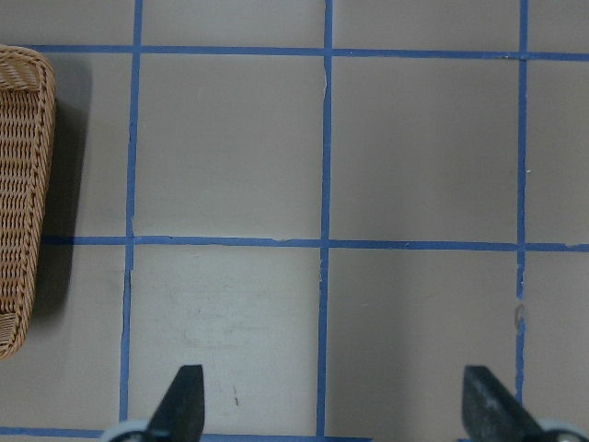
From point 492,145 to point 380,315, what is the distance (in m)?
0.253

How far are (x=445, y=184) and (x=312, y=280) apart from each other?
0.203 metres

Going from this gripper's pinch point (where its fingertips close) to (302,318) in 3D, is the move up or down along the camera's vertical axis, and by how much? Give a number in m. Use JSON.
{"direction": "down", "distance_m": 0.062}

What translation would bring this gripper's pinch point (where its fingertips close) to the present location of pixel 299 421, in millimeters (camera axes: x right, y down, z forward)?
(-11, 186, 357)

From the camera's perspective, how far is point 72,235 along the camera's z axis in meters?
0.529

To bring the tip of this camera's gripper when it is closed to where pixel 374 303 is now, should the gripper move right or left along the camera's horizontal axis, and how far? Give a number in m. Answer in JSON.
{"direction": "right", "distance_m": 0.081}

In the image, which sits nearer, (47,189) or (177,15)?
(47,189)

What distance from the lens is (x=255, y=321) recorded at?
523 millimetres

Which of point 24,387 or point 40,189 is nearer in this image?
point 40,189

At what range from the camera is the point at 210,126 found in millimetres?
533

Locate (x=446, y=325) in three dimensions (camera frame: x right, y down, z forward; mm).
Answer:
(181, 129, 521)

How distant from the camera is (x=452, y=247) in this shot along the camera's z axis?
1.721 ft

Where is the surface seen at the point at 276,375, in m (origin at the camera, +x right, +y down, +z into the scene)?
(-0.027, 0.189, 0.520)

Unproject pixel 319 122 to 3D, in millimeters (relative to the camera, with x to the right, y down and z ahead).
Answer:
(27, -122, 532)

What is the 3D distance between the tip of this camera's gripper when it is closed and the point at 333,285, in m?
0.366

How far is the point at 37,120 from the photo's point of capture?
488 millimetres

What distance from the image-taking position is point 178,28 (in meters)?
0.539

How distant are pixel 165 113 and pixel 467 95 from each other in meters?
0.380

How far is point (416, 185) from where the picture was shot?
0.528m

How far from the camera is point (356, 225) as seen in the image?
527mm

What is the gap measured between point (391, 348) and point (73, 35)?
1.839ft

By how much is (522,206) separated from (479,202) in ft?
0.172

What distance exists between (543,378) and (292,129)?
435 mm

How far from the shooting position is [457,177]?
528 millimetres

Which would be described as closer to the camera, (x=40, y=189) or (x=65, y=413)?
(x=40, y=189)
